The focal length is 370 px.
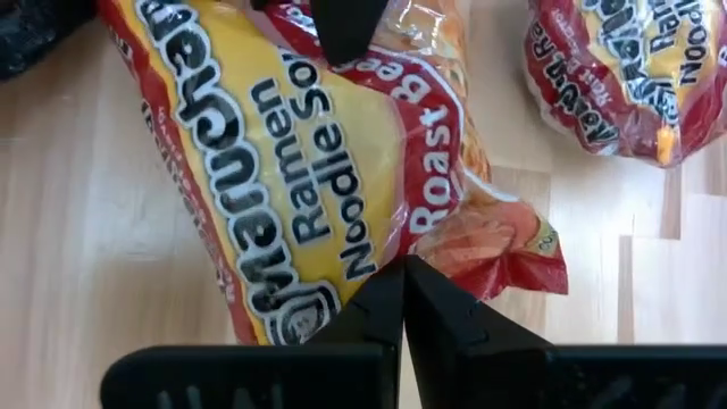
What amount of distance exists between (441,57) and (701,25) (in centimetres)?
11.3

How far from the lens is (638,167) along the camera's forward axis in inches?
7.45

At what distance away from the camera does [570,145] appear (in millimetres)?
175

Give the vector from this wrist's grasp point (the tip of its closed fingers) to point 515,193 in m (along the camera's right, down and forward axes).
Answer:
(0.056, -0.026, 0.054)

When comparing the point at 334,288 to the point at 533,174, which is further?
the point at 533,174

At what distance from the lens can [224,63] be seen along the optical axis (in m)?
0.08

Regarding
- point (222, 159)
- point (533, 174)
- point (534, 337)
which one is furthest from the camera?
point (533, 174)

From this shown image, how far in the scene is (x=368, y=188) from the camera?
0.08m

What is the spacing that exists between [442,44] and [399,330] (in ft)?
0.25

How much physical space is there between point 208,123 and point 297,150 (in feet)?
0.07

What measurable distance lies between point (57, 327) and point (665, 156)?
22.1 cm

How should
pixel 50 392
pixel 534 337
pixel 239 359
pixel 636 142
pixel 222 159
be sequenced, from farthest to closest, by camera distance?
1. pixel 636 142
2. pixel 50 392
3. pixel 222 159
4. pixel 534 337
5. pixel 239 359

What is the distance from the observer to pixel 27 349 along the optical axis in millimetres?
106

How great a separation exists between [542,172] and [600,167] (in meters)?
0.04

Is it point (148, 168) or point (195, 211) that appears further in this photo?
point (148, 168)

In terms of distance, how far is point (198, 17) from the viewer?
0.08m

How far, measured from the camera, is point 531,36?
146mm

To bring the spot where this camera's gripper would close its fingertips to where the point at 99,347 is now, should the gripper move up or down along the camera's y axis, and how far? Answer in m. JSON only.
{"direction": "down", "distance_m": 0.023}

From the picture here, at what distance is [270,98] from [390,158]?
30 mm

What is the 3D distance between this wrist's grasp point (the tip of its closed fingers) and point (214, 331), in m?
0.07

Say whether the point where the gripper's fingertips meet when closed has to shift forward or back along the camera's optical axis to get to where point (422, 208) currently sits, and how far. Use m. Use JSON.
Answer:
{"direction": "back", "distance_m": 0.020}

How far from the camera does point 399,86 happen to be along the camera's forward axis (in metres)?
0.09

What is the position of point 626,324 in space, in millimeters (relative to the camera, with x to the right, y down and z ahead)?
(130, 58, 182)

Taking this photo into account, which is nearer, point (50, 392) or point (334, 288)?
point (334, 288)

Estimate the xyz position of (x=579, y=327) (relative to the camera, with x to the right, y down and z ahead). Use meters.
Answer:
(0.101, 0.056, 0.172)

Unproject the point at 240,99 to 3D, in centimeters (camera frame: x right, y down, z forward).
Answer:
(-2.8, -2.4, 8.2)

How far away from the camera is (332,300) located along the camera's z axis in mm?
85
